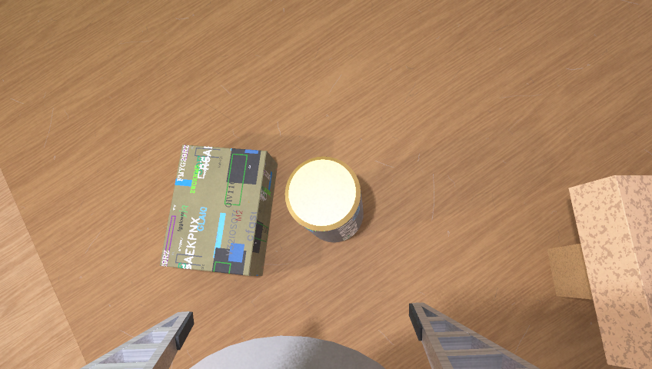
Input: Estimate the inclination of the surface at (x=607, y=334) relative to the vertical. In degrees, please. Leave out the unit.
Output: 24
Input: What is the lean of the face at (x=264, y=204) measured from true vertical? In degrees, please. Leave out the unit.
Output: 0
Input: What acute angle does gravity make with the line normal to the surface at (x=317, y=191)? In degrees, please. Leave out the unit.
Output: 0
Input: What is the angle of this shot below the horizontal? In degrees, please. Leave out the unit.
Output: 76
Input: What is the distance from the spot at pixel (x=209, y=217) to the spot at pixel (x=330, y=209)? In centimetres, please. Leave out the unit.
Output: 15.0
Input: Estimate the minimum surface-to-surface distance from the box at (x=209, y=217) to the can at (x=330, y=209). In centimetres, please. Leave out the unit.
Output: 4.1
